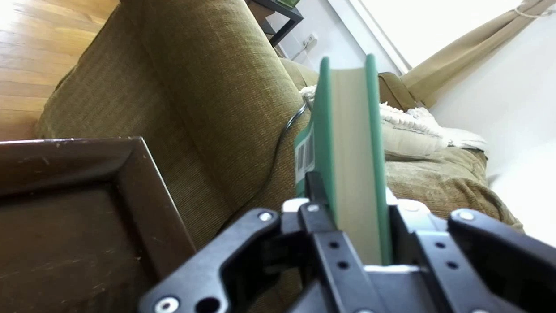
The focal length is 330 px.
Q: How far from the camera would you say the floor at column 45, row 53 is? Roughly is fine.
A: 1.1 m
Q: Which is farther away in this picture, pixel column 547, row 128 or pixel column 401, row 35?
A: pixel column 401, row 35
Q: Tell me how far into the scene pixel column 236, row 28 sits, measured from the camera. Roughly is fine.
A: 0.6 m
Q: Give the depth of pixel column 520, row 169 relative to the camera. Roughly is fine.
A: 2.2 m
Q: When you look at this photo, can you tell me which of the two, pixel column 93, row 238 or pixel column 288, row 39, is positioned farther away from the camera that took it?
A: pixel column 288, row 39
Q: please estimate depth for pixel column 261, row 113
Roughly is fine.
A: 0.5 m
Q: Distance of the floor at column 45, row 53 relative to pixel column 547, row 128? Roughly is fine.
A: 2.7 m
